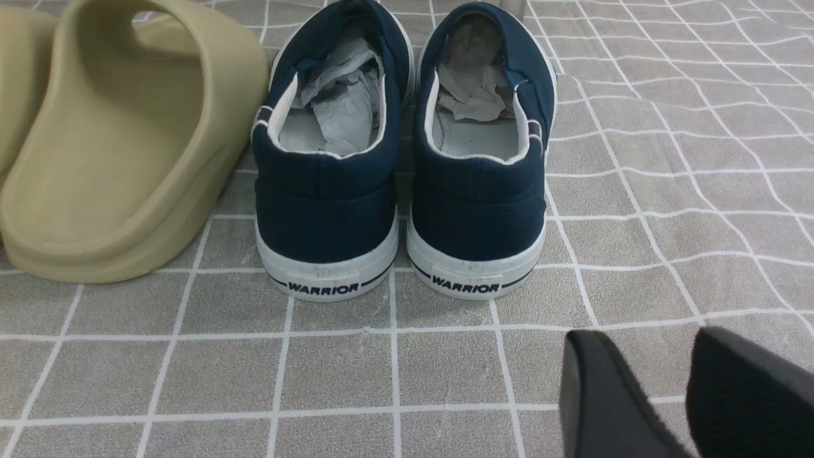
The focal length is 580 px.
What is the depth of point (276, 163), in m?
0.234
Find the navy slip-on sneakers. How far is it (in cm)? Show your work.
Location: (324, 209)
Edges: (252, 142), (396, 155)
Span in the image = sqrt((396 - 252)^2 + (155 - 142)^2) = 145 px
Actual span: about 6.2 cm
Distance from the camera = focal length * actual span / span in the image = 580 * 6.2 / 145 = 24.8 cm
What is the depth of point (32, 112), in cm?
30.9
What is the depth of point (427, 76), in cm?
32.1
